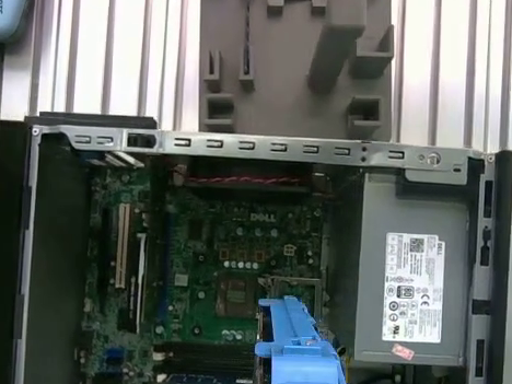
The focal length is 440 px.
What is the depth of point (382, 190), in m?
0.313
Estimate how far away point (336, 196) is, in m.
0.429
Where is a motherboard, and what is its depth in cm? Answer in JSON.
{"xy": [183, 258], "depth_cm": 45.2}
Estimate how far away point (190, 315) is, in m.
0.451
